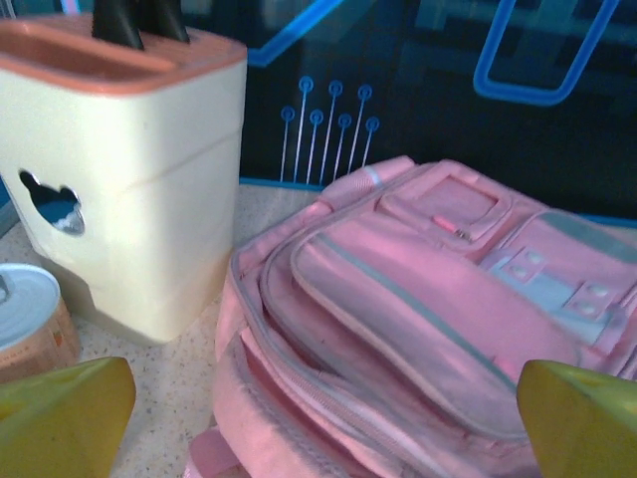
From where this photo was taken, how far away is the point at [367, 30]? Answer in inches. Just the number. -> 17
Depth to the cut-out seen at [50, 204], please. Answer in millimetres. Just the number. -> 235
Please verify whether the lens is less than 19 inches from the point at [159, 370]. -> yes
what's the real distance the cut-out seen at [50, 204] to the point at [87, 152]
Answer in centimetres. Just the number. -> 6
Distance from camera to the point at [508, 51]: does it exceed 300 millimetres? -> yes
